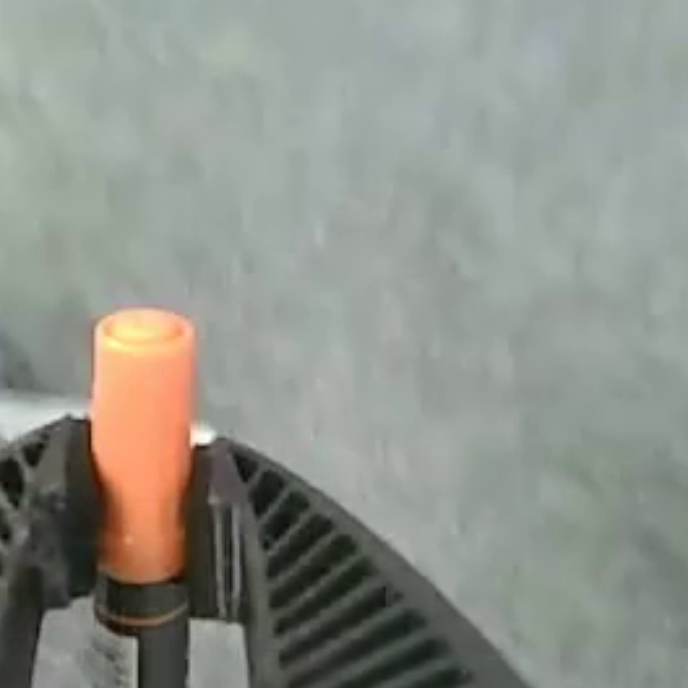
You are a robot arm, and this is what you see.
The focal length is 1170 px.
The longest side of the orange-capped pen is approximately 0.030m.
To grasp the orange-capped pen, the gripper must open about 0.011m.
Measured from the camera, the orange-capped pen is 0.124m away.
